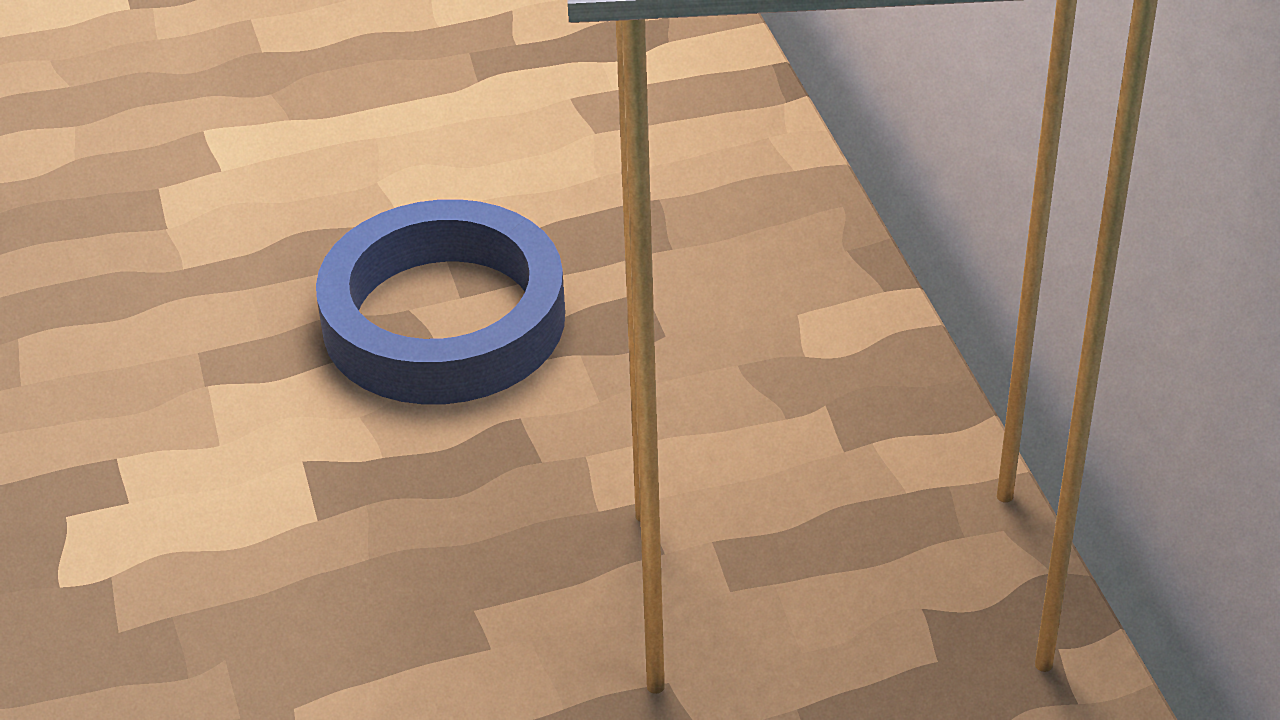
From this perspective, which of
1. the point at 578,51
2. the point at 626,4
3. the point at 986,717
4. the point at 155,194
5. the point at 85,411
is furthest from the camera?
the point at 578,51

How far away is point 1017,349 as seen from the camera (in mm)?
826

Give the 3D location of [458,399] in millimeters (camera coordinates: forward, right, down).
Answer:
(928, -75, 16)

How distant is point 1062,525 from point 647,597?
0.14 metres

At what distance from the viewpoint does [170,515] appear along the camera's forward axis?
88.7cm

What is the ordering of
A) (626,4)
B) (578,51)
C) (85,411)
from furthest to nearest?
(578,51), (85,411), (626,4)

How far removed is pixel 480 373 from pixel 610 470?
7.0 centimetres

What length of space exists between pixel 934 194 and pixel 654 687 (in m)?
0.30

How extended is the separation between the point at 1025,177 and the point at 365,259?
0.923ft

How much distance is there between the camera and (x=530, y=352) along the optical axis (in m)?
0.93

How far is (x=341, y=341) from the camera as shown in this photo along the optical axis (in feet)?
3.04

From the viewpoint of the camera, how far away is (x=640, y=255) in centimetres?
67.3

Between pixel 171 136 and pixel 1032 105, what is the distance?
0.42 metres

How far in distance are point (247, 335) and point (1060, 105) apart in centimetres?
38.1

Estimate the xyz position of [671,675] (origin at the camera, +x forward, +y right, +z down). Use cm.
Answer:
(82.3, 1.1, 11.5)

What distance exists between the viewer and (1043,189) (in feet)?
2.54

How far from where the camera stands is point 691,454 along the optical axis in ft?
2.97

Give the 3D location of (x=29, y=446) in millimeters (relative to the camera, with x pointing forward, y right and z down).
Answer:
(917, -248, 35)

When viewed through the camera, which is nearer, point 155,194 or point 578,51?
point 155,194

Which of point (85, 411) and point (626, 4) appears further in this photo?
point (85, 411)

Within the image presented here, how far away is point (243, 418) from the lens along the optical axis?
0.93m

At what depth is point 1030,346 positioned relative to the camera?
824 mm
